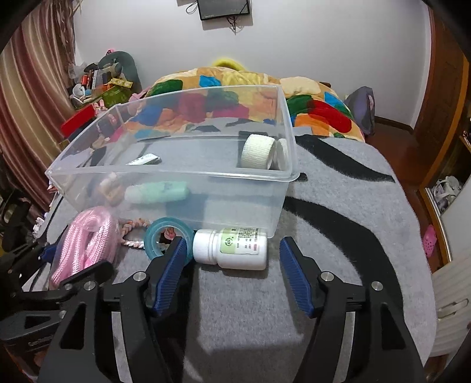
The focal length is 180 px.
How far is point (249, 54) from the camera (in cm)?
120.7
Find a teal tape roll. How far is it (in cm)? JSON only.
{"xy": [157, 226], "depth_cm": 12.7}
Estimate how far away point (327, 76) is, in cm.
122.0
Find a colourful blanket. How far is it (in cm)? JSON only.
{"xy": [314, 105], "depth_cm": 52.3}
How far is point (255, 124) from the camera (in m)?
0.226
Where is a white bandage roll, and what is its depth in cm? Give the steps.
Position in the image: (259, 148)
Endpoints: (242, 149), (273, 155)
Size in the image = sqrt((273 - 242)^2 + (155 - 149)^2) = 32 px
Physical size: about 2.9 cm
Distance from the camera = focal length * physical size / size in the image = 180 * 2.9 / 32 = 16.3 cm
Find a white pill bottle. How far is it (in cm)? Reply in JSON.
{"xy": [232, 247], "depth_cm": 11.1}
